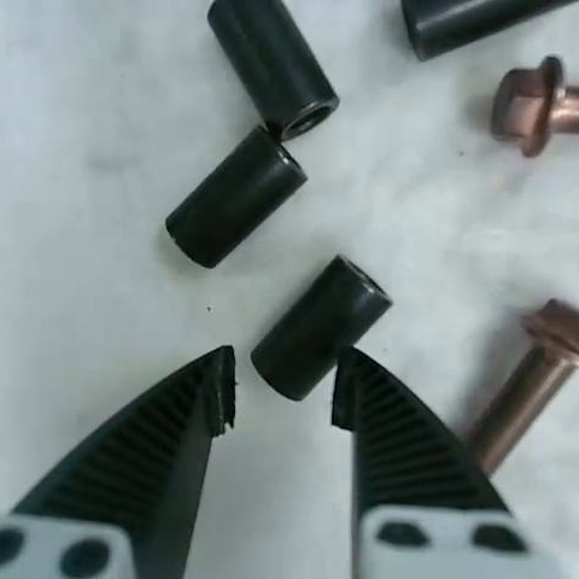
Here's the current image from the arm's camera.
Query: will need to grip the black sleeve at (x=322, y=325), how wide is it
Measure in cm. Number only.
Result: 1.6
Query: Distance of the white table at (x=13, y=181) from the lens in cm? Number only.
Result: 15.9
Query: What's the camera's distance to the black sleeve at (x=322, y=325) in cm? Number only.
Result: 12.6
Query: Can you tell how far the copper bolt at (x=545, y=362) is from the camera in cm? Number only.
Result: 11.5
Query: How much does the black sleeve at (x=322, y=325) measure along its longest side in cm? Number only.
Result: 3.5
